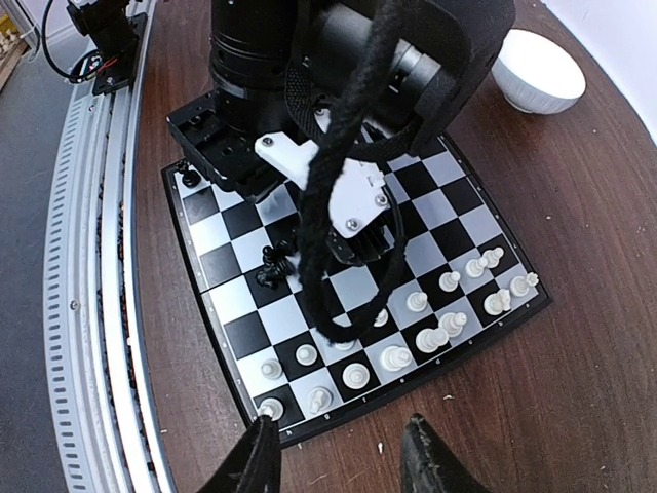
The real-world distance between the point at <247, 323> and the point at <380, 449> is approximately 14.8 centimeters.
Taking depth into account, the point at <632, 216> and the point at <436, 472> are 43.1 centimeters apart.
Looking through the camera, the point at <421, 122> is about 10.5 centimeters away.
